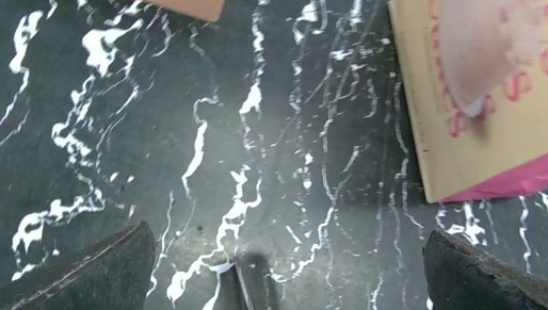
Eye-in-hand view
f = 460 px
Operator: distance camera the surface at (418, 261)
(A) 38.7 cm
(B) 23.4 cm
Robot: (A) 38.7 cm
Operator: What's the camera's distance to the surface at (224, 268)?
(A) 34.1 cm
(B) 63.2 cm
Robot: (A) 34.1 cm
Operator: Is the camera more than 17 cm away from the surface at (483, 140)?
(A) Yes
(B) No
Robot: (A) Yes
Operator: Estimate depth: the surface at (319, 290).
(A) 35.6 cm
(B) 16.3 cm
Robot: (A) 35.6 cm
